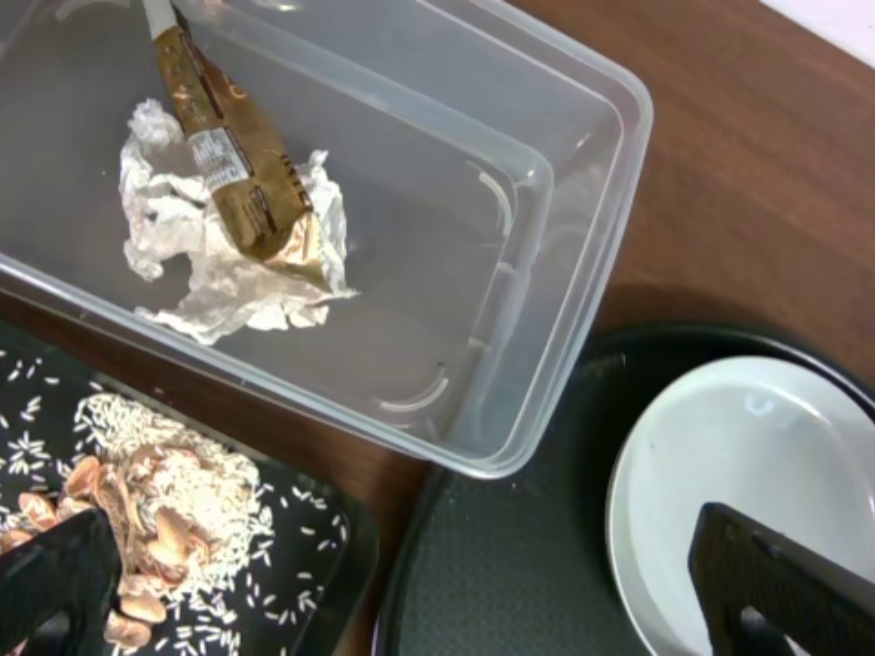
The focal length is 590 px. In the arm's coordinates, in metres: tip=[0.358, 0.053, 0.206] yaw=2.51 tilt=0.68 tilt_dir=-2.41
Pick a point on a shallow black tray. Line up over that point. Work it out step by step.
Shallow black tray: pixel (500, 585)
Spot straight below the gripper: (335, 480)
Offset right in the picture ≈ 0.087 m
Offset up in the picture ≈ -0.053 m
Picture right, in the arm's axes = (cos(yaw), sin(yaw)) = (cos(2.51), sin(2.51)) = (-0.807, 0.590)
Picture up, in the arm's axes = (-sin(yaw), cos(yaw)) = (-0.590, -0.807)
Move = offset right × picture right + offset up × picture up = 0.087 × (-0.807, 0.590) + (-0.053) × (-0.590, -0.807) = (-0.039, 0.094) m
Goal = tip + move = (0.358, 0.053) + (-0.039, 0.094) = (0.319, 0.147) m
Distance to move = √((-0.039)² + 0.094²) = 0.102 m
Lined up already (within 0.02 m)? 0.102 ≥ 0.02, so no
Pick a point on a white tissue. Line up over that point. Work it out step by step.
White tissue: pixel (245, 294)
Spot straight below the gripper: (335, 480)
Offset right in the picture ≈ -0.045 m
Offset up in the picture ≈ 0.082 m
Picture right, in the arm's axes = (cos(yaw), sin(yaw)) = (cos(2.51), sin(2.51)) = (-0.807, 0.590)
Picture up, in the arm's axes = (-sin(yaw), cos(yaw)) = (-0.590, -0.807)
Move = offset right × picture right + offset up × picture up = -0.045 × (-0.807, 0.590) + 0.082 × (-0.590, -0.807) = (-0.012, -0.093) m
Goal = tip + move = (0.358, 0.053) + (-0.012, -0.093) = (0.346, -0.040) m
Distance to move = √((-0.012)² + (-0.093)²) = 0.094 m
Lined up already (within 0.02 m)? 0.094 ≥ 0.02, so no
